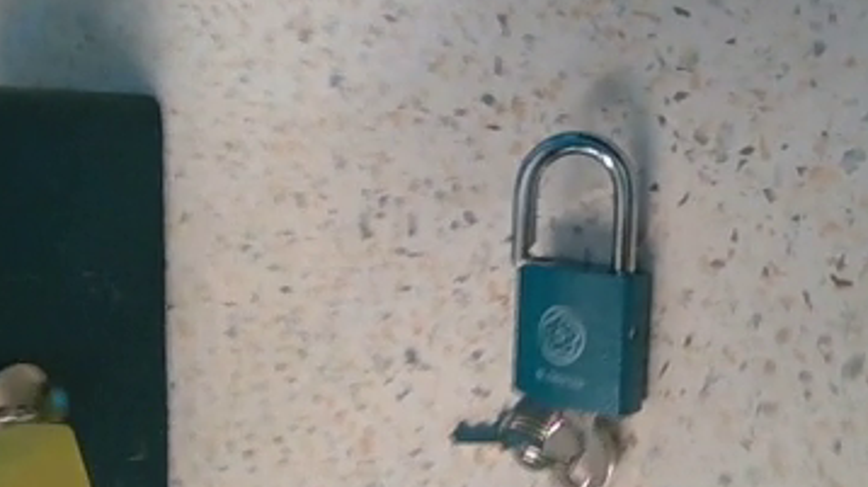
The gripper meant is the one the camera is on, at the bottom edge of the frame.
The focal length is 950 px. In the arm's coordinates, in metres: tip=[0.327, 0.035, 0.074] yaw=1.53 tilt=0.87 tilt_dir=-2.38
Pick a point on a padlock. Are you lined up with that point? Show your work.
Padlock: at (580, 342)
Going straight down, the gripper lands at: (840, 381)
Offset right in the picture ~ -0.042 m
Offset up in the picture ~ 0.004 m
Picture right, in the arm's axes = (cos(yaw), sin(yaw)) = (cos(1.53), sin(1.53)) = (0.041, 0.999)
Picture up, in the arm's axes = (-sin(yaw), cos(yaw)) = (-0.999, 0.041)
Move = offset right * picture right + offset up * picture up = -0.042 * (0.041, 0.999) + 0.004 * (-0.999, 0.041) = (-0.006, -0.042) m
New position = tip + move = (0.327, 0.035) + (-0.006, -0.042) = (0.321, -0.007) m
Distance to move = sqrt((-0.006)**2 + (-0.042)**2) = 0.042 m
Lined up (within 0.02 m)? 0.042 >= 0.02, so no
